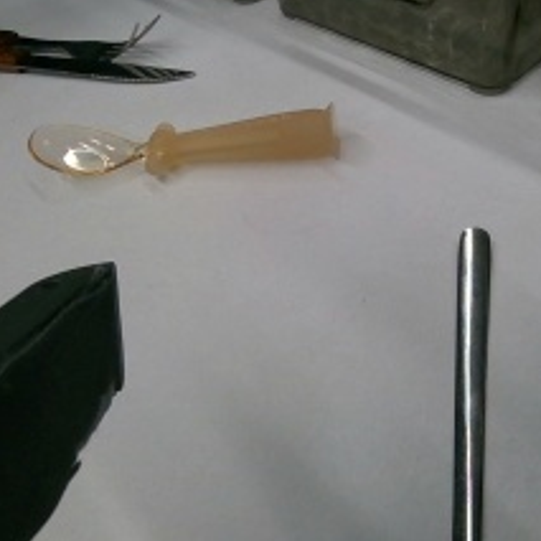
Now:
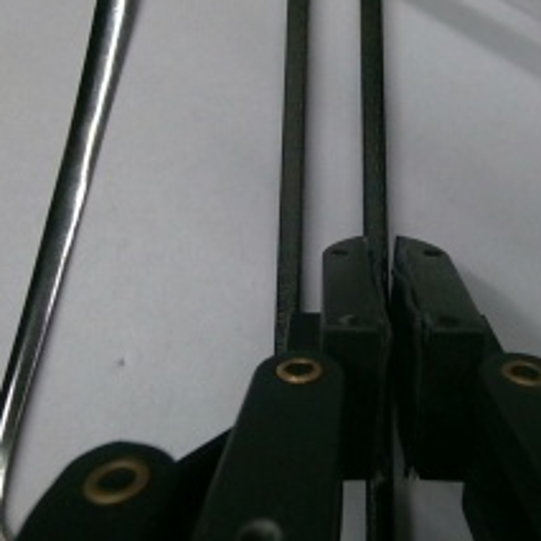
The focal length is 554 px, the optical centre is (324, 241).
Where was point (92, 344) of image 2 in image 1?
out of view
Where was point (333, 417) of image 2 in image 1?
on the gripper
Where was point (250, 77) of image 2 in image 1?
out of view
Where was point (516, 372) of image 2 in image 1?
on the gripper
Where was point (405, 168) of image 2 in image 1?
out of view
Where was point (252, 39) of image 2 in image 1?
out of view
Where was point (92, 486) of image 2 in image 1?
on the gripper
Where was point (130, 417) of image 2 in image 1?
out of view
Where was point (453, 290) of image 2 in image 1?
on the gripper
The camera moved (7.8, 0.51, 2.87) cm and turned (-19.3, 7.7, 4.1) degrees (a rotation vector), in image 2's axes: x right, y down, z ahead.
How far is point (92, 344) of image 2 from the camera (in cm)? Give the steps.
Match in image 1: out of view, so can't triangulate
Depth by eye ≈ 11.2 cm
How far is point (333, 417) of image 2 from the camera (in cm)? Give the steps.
Match in image 1: it moves with the camera, so can't triangulate
Depth by eye ≈ 5.9 cm
